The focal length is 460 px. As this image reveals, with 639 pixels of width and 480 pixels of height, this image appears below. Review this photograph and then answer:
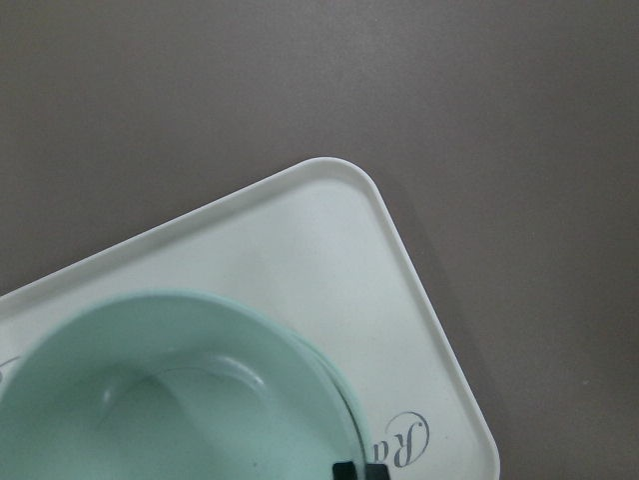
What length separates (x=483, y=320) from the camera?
270 mm

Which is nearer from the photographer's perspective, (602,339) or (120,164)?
(602,339)

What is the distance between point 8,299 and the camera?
0.938 feet

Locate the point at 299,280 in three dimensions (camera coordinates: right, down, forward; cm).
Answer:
(-1.3, 2.5, 27.9)

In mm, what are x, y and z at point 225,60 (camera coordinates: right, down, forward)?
(-62, -116, 301)

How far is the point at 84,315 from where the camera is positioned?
0.19 metres

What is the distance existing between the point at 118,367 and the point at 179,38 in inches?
8.40

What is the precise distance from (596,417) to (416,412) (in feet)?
0.33

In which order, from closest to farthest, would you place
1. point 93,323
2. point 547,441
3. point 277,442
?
1. point 93,323
2. point 277,442
3. point 547,441

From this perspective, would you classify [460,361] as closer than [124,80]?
Yes

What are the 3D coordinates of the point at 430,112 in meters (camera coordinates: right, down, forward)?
(0.068, -0.078, 0.286)

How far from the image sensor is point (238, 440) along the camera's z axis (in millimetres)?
218

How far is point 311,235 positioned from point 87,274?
0.465 ft

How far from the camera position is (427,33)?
29.2 cm

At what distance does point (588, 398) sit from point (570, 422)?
1.7cm

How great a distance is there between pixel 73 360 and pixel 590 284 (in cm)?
27.2

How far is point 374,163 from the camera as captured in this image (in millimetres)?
285

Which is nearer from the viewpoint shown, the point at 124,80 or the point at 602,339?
the point at 602,339

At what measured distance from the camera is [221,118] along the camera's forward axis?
0.972 feet

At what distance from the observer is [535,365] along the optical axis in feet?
0.87

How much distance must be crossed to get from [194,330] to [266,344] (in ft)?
0.11

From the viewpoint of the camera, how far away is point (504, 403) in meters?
0.26

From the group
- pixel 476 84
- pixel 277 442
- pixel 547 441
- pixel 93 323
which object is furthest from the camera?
pixel 476 84
